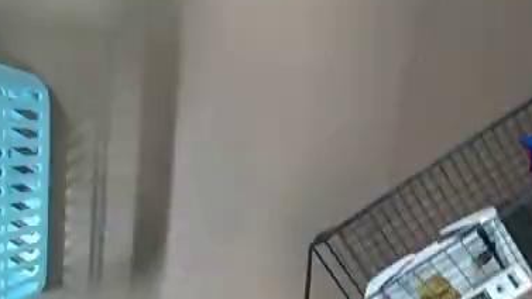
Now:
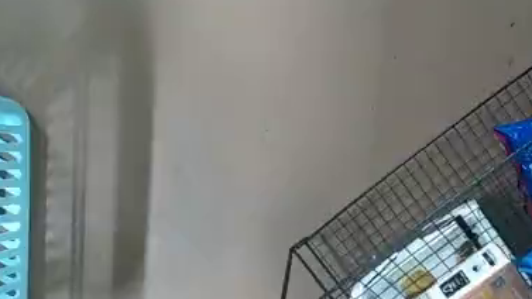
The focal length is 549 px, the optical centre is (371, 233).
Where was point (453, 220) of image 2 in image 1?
[474, 230]
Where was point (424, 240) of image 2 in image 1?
[444, 249]
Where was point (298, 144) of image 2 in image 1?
[322, 140]
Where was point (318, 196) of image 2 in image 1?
[339, 193]
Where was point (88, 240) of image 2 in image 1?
[107, 221]
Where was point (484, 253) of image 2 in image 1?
[509, 274]
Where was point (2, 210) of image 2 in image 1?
[23, 187]
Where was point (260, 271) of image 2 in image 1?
[277, 263]
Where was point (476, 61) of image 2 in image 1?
[507, 69]
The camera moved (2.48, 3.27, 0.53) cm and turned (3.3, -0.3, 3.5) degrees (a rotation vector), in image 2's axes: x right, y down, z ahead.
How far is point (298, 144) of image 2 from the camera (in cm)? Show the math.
In image 1: (322, 140)
Lens distortion: small
Without the rotation = (322, 140) rotated by (-3.3, 0.3, -3.5) degrees = (321, 175)
Parallax in y = 175 - 144 = 31 px
Pixels from centre = 175 - 233 = -58 px
Depth = (focal length * move down - pixels from centre * move ahead) / parallax = (549 * 3.27 - (-58) * 0.53) / 31 = (1795.23 - (-30.74)) / 31 = 1825.97 / 31 = 58.9 cm
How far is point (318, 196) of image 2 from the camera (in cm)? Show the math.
In image 1: (339, 193)
Lens distortion: small
Without the rotation = (339, 193) rotated by (-3.3, 0.3, -3.5) degrees = (341, 227)
Parallax in y = 227 - 196 = 31 px
Pixels from centre = 227 - 233 = -6 px
Depth = (focal length * move down - pixels from centre * move ahead) / parallax = (549 * 3.27 - (-6) * 0.53) / 31 = (1795.23 - (-3.18)) / 31 = 1798.41 / 31 = 58.0 cm
